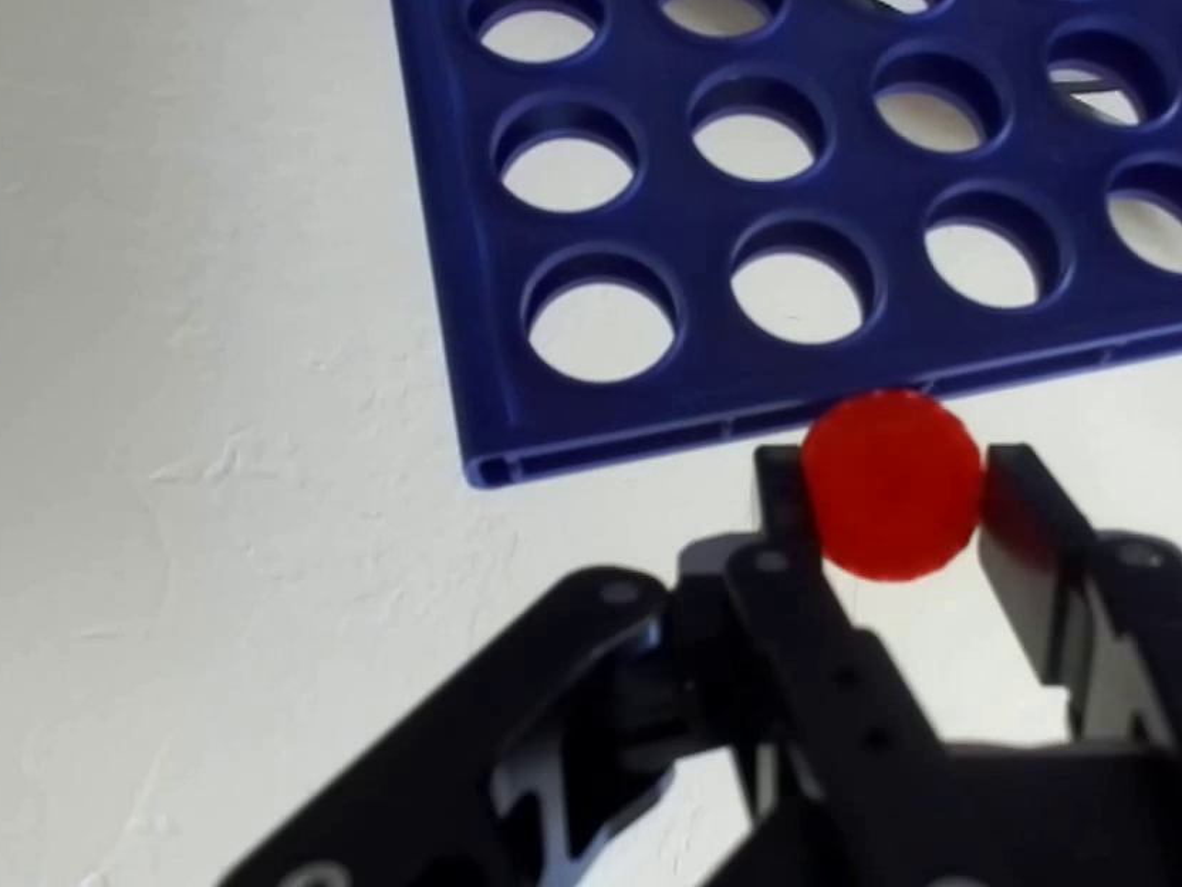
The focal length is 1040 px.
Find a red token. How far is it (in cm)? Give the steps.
Pixel: (892, 462)
Opposite edges: (878, 391), (915, 578)
Size in the image = sqrt((915 - 878)^2 + (578 - 391)^2) = 191 px
True size ≈ 2.9 cm
Depth = focal length * true size / size in the image = 1040 * 2.9 / 191 = 15.8 cm
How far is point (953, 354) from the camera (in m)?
0.17
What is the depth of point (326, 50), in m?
0.32
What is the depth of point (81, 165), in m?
0.26
